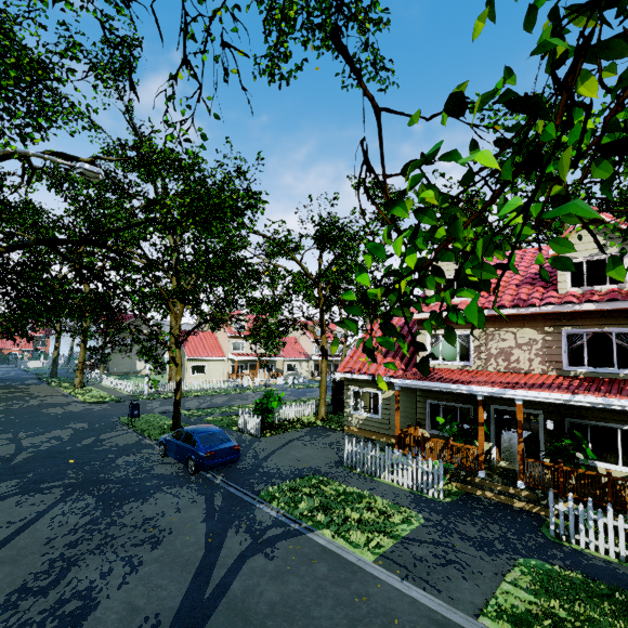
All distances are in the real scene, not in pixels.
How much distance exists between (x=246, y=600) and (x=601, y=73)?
336 inches

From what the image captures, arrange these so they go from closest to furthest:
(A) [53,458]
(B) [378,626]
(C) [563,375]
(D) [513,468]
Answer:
(B) [378,626]
(C) [563,375]
(D) [513,468]
(A) [53,458]

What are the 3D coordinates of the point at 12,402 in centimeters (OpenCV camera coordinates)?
(-2358, 693, 2668)

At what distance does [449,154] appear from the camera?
4.66ft

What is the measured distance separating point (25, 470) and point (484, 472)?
16.5 m

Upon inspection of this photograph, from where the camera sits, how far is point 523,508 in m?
10.4

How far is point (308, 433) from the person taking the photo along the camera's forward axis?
61.4 feet

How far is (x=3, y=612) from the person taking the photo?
19.4 feet

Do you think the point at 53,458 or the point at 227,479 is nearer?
the point at 227,479

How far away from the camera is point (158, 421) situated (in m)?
21.3

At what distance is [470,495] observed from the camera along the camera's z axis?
1128cm

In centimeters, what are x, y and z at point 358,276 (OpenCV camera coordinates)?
(23, -19, 178)

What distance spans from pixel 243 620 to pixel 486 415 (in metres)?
10.9

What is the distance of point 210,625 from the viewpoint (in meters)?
5.81

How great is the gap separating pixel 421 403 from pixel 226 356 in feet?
109

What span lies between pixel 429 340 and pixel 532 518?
24.4 ft

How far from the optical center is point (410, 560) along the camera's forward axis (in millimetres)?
7851

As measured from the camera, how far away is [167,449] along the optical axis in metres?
14.4

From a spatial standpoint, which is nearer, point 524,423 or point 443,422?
point 443,422

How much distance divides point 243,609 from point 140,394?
3037 centimetres

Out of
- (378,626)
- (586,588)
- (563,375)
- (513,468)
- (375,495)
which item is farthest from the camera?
(513,468)

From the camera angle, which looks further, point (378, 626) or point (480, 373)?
point (480, 373)

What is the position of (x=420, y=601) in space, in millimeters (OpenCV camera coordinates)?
(2051, 5548, 6627)
